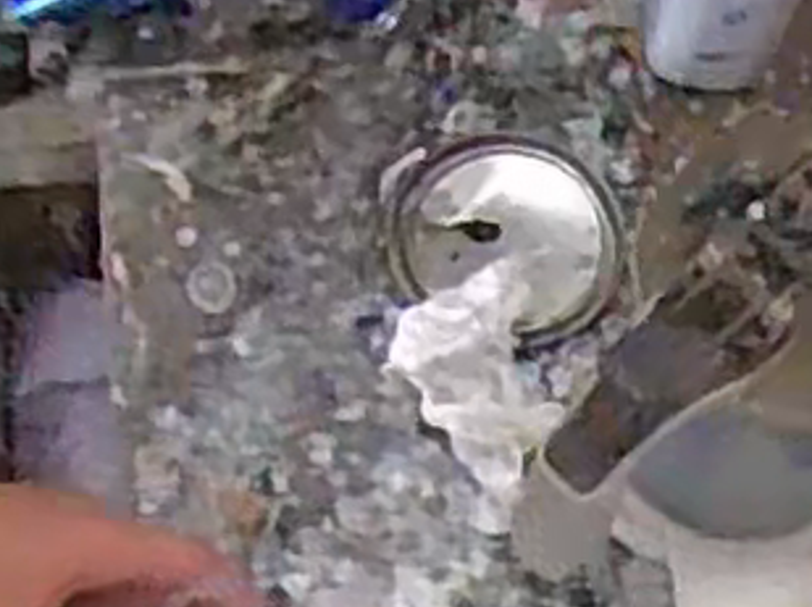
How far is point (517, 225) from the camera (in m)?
0.739
